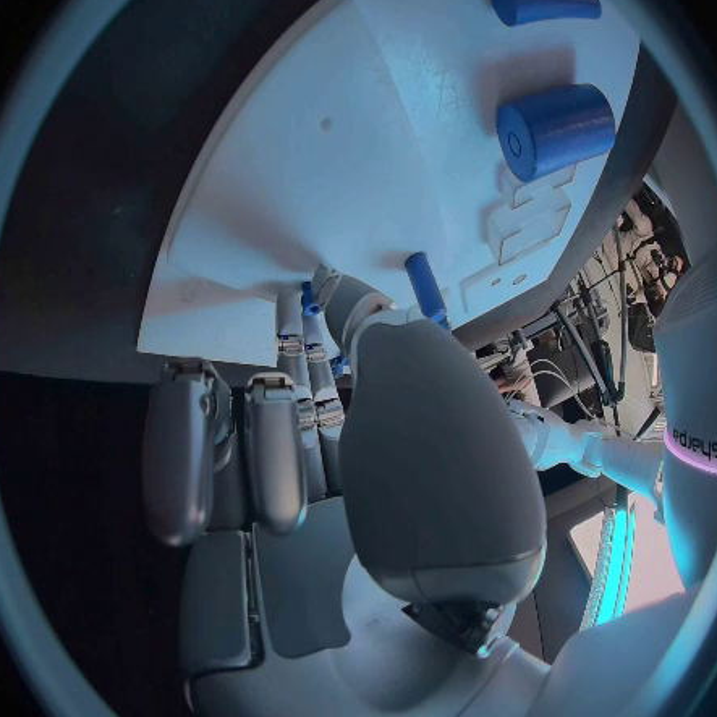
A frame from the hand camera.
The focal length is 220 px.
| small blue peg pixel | column 309, row 295 |
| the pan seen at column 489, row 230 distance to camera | no pan in view |
